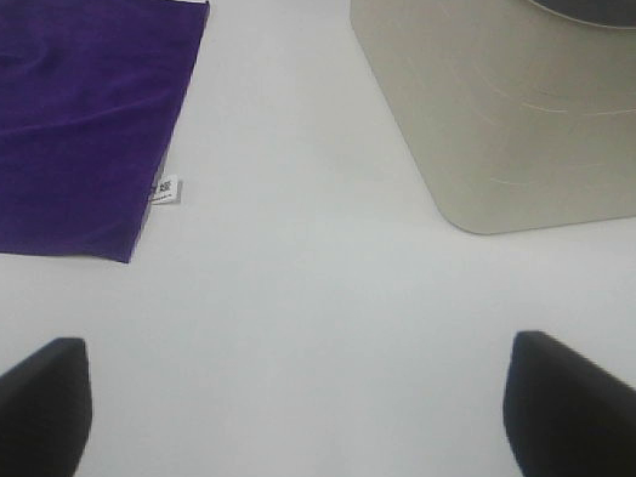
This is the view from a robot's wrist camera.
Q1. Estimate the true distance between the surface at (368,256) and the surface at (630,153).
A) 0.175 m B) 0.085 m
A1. A) 0.175 m

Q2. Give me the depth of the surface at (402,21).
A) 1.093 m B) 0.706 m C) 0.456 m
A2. C) 0.456 m

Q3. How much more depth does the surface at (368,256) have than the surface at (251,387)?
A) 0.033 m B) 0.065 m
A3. B) 0.065 m

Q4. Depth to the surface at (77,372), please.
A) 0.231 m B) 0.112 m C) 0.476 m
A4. B) 0.112 m

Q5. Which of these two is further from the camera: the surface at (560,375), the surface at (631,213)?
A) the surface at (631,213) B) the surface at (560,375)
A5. A) the surface at (631,213)

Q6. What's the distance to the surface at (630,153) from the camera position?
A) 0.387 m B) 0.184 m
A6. A) 0.387 m

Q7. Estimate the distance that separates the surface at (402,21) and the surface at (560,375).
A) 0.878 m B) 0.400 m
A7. B) 0.400 m

